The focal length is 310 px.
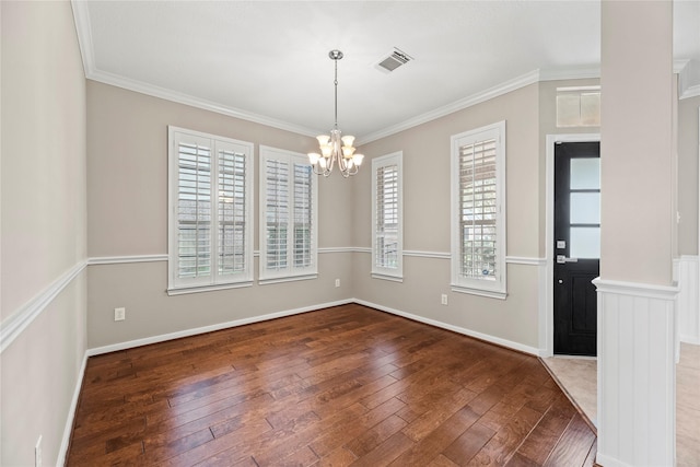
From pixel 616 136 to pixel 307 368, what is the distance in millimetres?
2818

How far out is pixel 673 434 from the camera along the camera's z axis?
1482mm

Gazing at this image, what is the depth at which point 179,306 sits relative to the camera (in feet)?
11.9

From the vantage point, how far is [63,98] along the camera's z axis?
76.7 inches

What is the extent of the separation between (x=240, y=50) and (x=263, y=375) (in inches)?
114

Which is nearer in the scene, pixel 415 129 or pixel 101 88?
pixel 101 88

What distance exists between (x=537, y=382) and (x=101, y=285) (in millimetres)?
4209

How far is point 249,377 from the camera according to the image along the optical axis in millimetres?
2664

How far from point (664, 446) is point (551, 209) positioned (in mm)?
2153

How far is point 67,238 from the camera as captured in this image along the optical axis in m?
2.02

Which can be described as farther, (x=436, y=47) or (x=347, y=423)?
(x=436, y=47)

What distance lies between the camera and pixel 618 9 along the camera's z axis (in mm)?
1648

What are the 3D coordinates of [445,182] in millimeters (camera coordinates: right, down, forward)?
(1245, -668, 4008)

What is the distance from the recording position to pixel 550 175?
3133mm

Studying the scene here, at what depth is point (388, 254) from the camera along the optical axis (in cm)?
485

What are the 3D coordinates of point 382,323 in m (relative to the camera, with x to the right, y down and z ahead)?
(0.45, 1.24, 4.27)

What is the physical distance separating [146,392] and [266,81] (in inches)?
122

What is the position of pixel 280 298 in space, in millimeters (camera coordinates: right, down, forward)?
(-1015, 943, 4504)

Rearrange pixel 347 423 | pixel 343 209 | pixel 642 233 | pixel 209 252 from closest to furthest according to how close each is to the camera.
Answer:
pixel 642 233 → pixel 347 423 → pixel 209 252 → pixel 343 209

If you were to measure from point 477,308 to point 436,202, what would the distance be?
1427 millimetres

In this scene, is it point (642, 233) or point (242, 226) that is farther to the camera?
point (242, 226)

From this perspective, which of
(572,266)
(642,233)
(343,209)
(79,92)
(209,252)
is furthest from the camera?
(343,209)

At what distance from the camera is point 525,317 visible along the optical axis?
322cm
